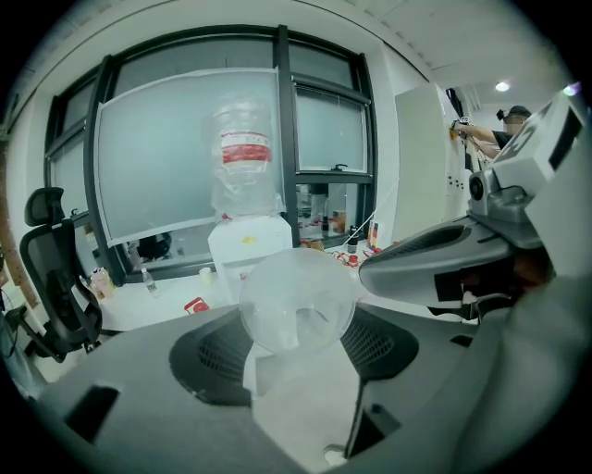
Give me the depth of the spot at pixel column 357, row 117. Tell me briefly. The spot at pixel column 357, row 117 lies at roughly 108.3 centimeters from the camera.
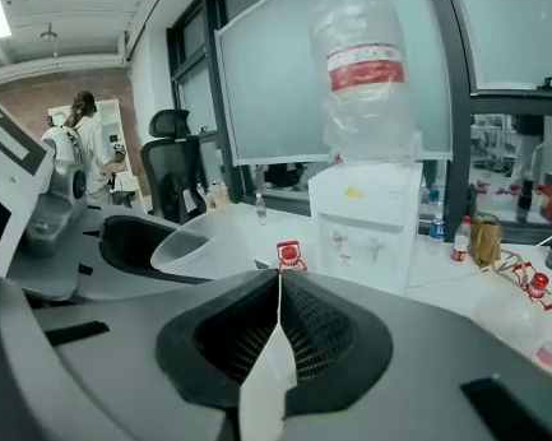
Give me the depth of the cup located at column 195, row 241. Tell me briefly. The cup located at column 195, row 241 lies at roughly 16.9 centimeters from the camera.
